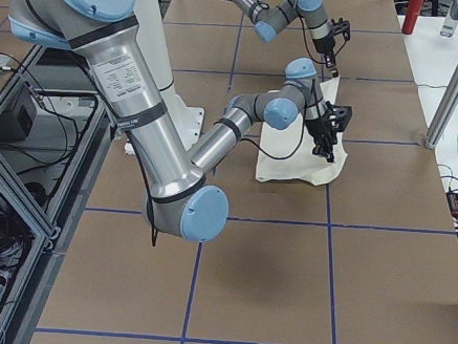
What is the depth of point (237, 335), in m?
1.030
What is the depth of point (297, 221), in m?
1.245
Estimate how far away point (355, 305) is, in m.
1.081
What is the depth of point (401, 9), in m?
2.004
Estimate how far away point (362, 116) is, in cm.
155.1
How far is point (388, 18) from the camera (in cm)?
200.3
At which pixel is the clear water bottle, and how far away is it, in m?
(457, 7), 1.970 m
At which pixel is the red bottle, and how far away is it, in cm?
(415, 4), 197.3 cm
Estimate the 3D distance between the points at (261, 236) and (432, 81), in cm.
128.0
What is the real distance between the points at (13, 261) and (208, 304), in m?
1.415
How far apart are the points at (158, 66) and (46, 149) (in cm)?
162.2
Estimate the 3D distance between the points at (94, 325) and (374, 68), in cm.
155.0
